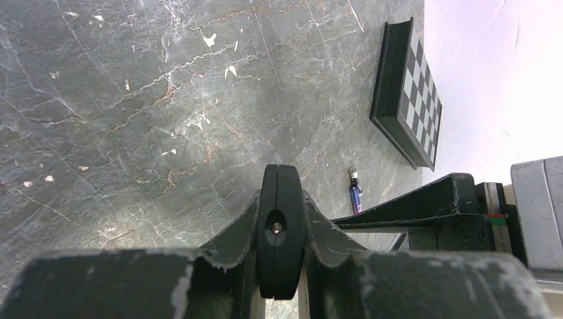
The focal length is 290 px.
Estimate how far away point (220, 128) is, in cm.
19.8
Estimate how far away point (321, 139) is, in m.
0.306
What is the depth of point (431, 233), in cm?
18.7
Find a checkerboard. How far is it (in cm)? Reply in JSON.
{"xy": [405, 115], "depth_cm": 42.3}
